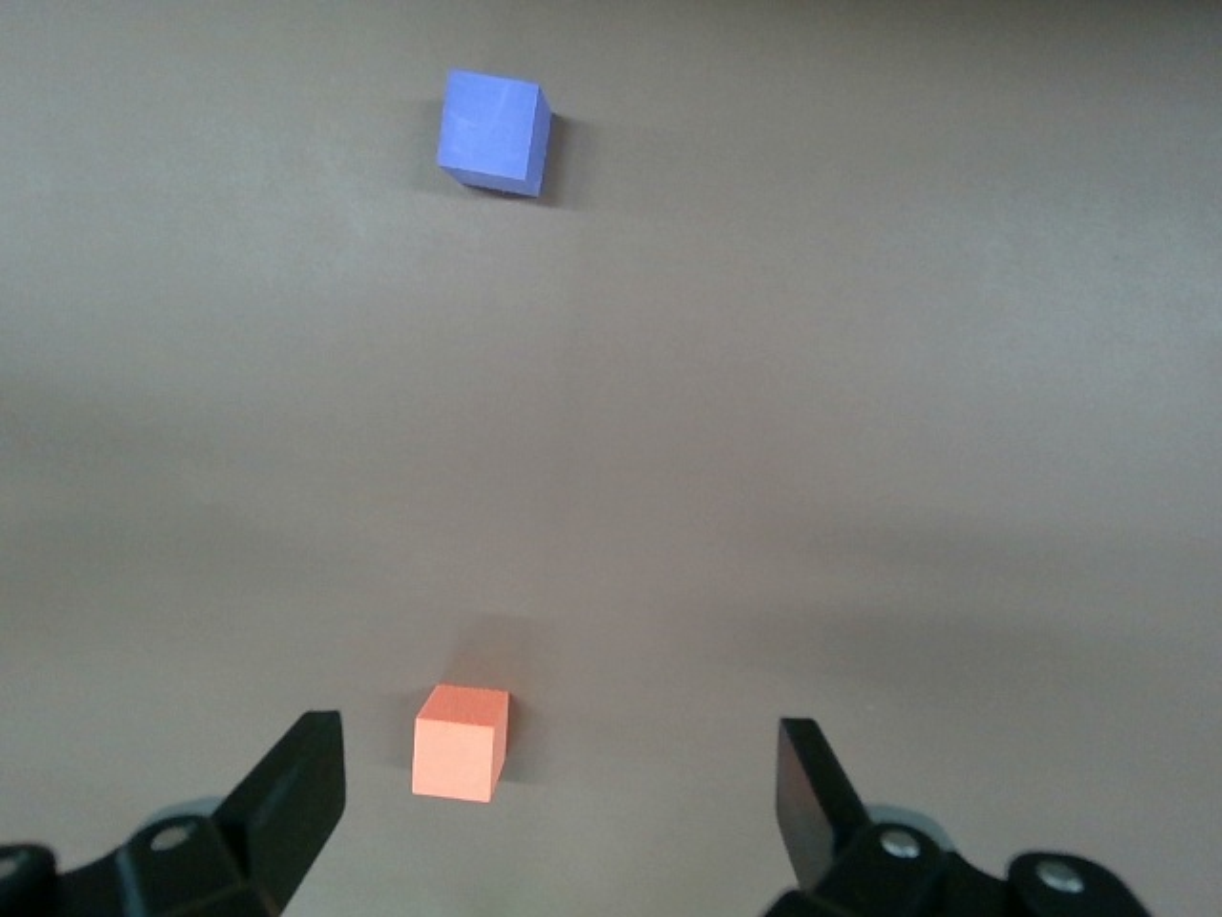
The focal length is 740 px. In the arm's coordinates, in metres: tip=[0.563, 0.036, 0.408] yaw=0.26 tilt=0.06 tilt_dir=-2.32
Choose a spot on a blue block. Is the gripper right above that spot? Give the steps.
Blue block: pixel (493, 115)
Going straight down, the gripper lands at: (623, 460)
Error right in the picture ≈ -0.078 m
Error up in the picture ≈ 0.235 m
Picture right, in the arm's axes = (cos(yaw), sin(yaw)) = (cos(0.26), sin(0.26)) = (0.966, 0.257)
Picture up, in the arm's axes = (-sin(yaw), cos(yaw)) = (-0.257, 0.966)
Move = error right × picture right + error up × picture up = -0.078 × (0.966, 0.257) + 0.235 × (-0.257, 0.966) = (-0.136, 0.207) m
Target = tip + move = (0.563, 0.036) + (-0.136, 0.207) = (0.427, 0.243) m
Length of the move = √((-0.136)² + 0.207²) = 0.248 m
Lined up (within 0.02 m)? 0.248 ≥ 0.02, so no
